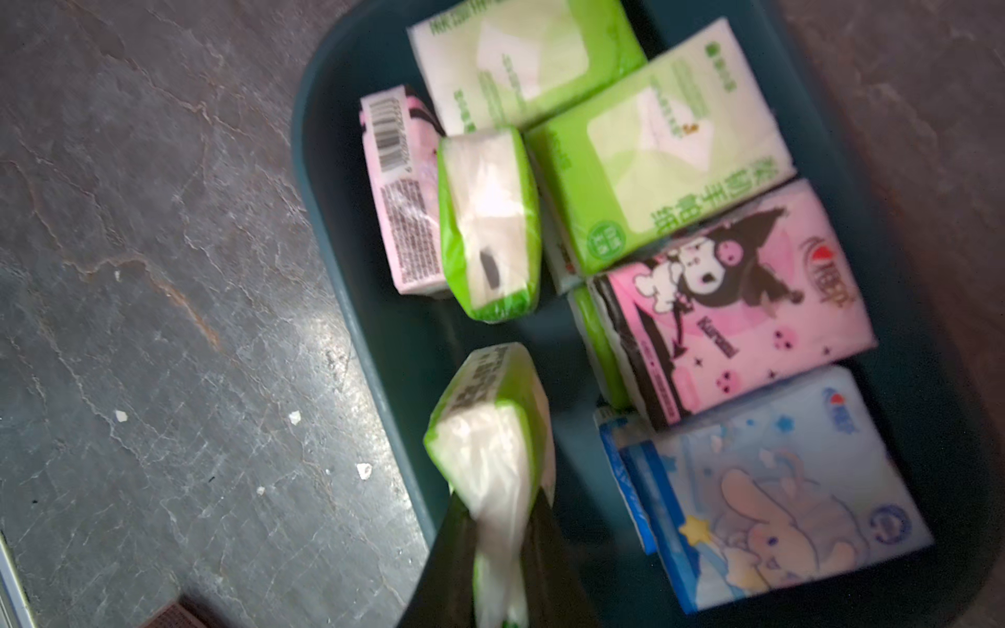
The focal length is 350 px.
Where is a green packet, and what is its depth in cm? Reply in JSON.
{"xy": [671, 147], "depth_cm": 11.6}
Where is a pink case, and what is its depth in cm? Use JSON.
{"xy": [741, 308], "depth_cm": 11.2}
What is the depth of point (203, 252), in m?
0.209
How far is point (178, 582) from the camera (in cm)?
20.4
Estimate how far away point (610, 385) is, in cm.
14.7
